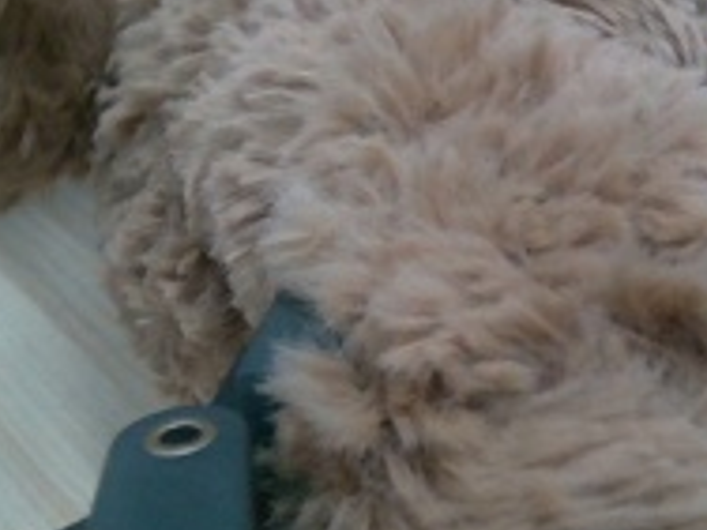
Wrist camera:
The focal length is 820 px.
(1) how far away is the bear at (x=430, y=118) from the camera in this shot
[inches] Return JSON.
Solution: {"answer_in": 3.6}
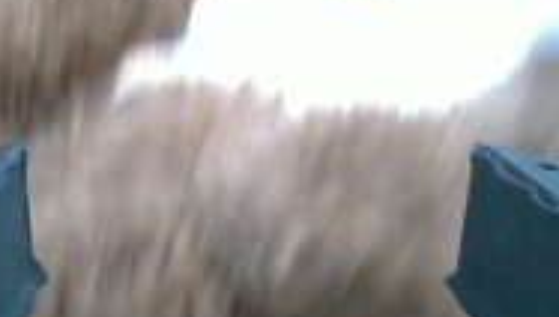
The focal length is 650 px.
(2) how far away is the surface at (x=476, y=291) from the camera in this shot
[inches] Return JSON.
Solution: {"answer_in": 4.1}
